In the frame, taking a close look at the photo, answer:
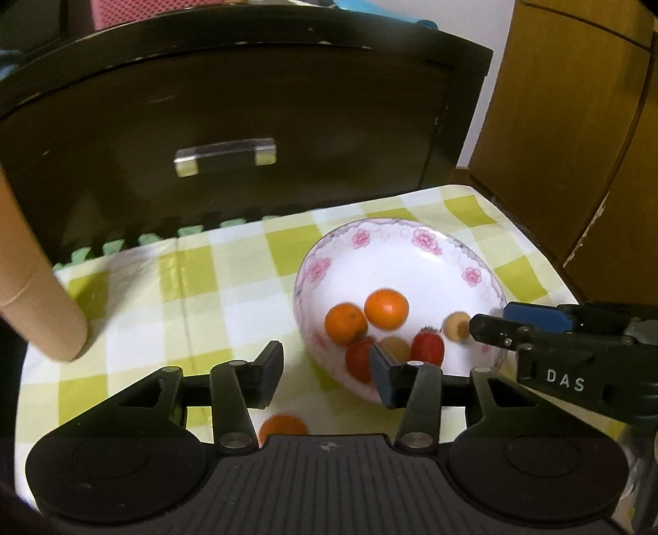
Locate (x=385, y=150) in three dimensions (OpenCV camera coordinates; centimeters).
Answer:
(6.2, -13.8, 30.5)

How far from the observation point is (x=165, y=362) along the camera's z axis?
0.690ft

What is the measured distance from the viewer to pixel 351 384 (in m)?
0.19

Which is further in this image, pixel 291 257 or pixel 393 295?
pixel 291 257

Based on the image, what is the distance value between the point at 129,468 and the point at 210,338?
0.629 ft

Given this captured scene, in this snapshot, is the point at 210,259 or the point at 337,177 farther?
the point at 337,177

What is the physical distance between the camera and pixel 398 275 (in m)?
0.28

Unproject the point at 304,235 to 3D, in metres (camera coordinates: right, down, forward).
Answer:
(-0.024, -0.044, 0.309)

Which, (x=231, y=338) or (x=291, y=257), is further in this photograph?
(x=291, y=257)

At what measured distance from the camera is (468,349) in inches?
9.15

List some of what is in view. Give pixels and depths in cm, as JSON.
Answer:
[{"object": "checked cloth", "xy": [164, 289], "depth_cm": 25.1}]

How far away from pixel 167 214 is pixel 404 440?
0.30 metres

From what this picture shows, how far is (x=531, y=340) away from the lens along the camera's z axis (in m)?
0.14

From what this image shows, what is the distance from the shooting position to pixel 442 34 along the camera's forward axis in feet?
0.69

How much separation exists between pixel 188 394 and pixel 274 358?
0.04 meters

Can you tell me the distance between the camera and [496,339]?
172 millimetres

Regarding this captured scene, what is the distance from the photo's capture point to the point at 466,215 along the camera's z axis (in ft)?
1.14

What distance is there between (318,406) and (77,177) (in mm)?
297
